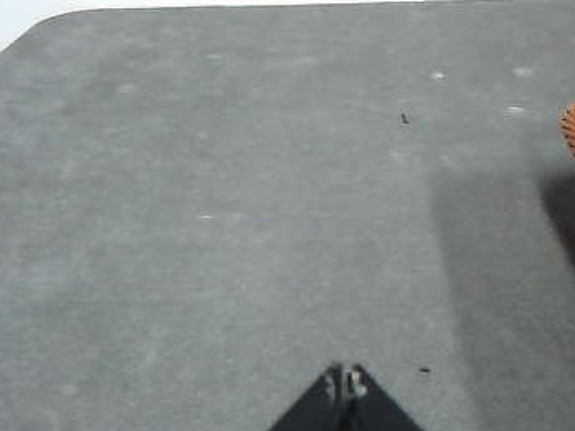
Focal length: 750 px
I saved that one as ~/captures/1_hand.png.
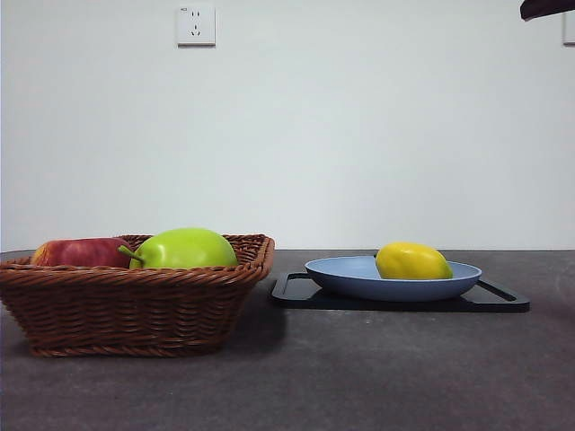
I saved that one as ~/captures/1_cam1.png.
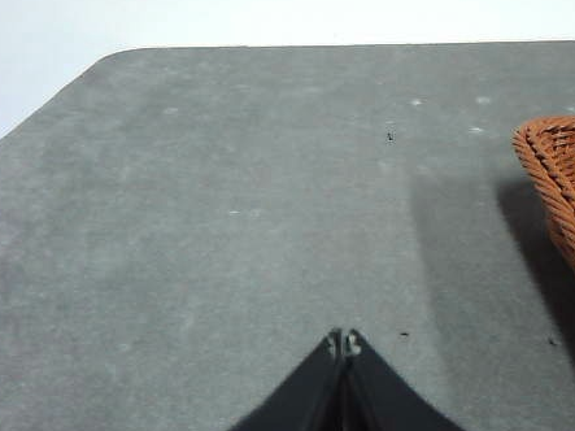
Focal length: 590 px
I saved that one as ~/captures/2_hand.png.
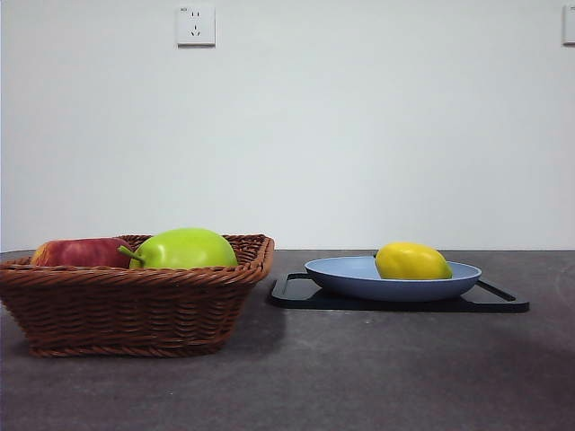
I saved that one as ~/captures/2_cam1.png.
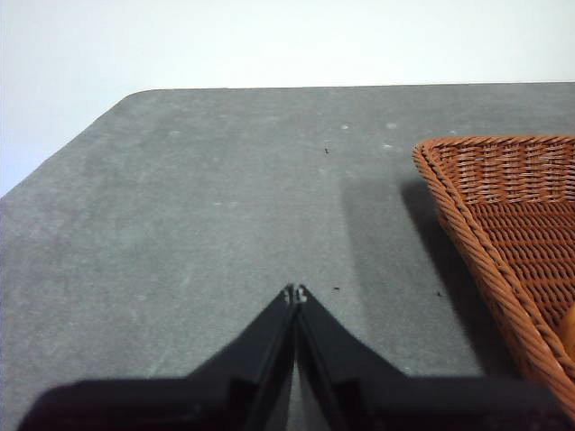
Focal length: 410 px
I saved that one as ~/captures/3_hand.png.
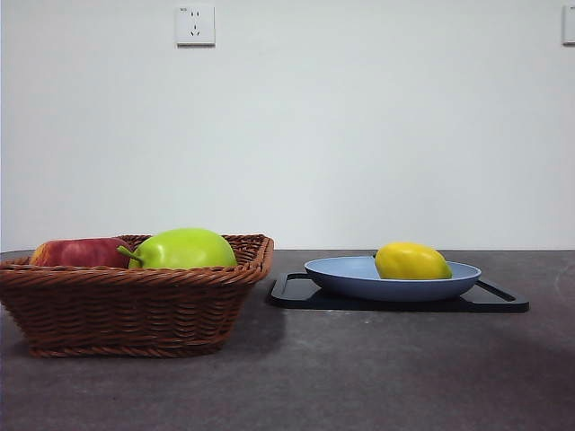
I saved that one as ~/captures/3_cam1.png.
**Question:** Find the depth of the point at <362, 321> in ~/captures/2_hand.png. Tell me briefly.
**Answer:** The camera is 30.6 cm from the point at <362, 321> in ~/captures/2_hand.png.

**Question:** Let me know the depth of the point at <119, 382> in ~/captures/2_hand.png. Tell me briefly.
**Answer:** Roughly 28.4 cm from the viewpoint.

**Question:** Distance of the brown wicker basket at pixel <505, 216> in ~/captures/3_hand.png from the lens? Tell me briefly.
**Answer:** 35.6 cm or so.

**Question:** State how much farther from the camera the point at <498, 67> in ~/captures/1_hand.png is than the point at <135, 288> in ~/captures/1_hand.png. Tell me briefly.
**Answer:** Around 21.7 cm deeper.

